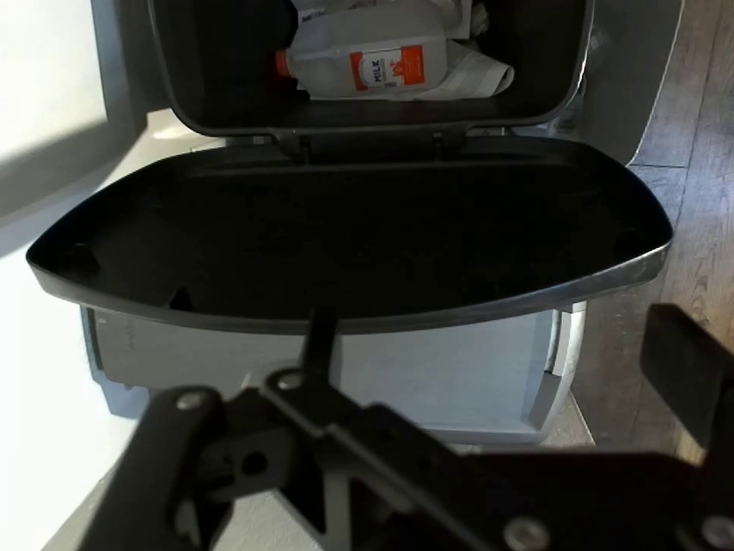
Query: What depth does the camera see the spot at (241, 38) at? Give it in inches. No need to be exact. Format: JSON
Result: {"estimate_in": 29}
Query: I need the actual distance from the spot at (7, 428) to the spot at (223, 373), not the on-screen one. Give it in inches. No need to be exact. Format: JSON
Result: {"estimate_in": 7}
Query: What is the depth value of the spot at (7, 428)? Give it in inches. No need to be exact. Format: JSON
Result: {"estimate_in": 19}
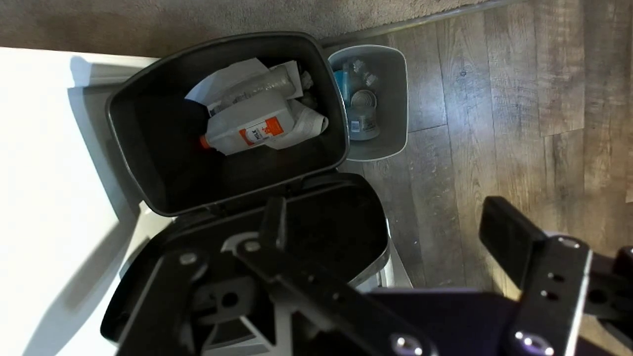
Query: What depth does the camera see the spot at (324, 15) at? Give it in inches. No need to be exact. Format: JSON
Result: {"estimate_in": 44}
Query: I need the actual distance from the spot at (121, 146) to the spot at (336, 49), not the on-screen one. Give it in inches. No need to be exact. Format: JSON
Result: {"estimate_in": 29}
Query: What is the depth value of the spot at (84, 25)? Give it in inches. No need to be exact. Format: JSON
Result: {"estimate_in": 43}
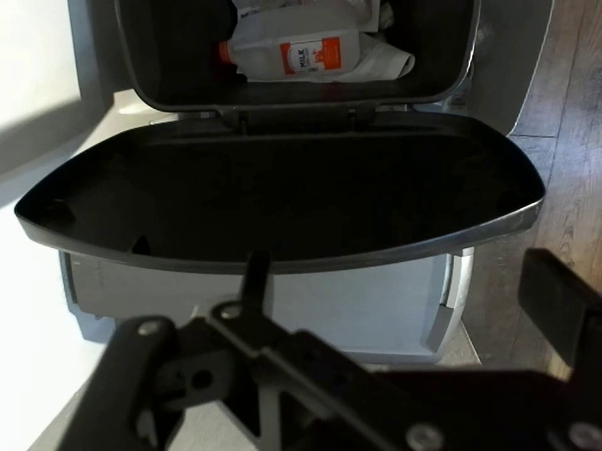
Query: What depth does the camera see the spot at (456, 158) at? Give it in inches. No need to be exact. Format: JSON
Result: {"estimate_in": 18}
Query: I need the actual distance from the spot at (147, 226) to the spot at (540, 409), not the on-screen one. Give it in inches. No need to be exact. Format: JSON
Result: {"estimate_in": 13}
Query: What is the depth value of the spot at (379, 301)? Give it in inches. No need to be exact. Format: JSON
Result: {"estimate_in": 22}
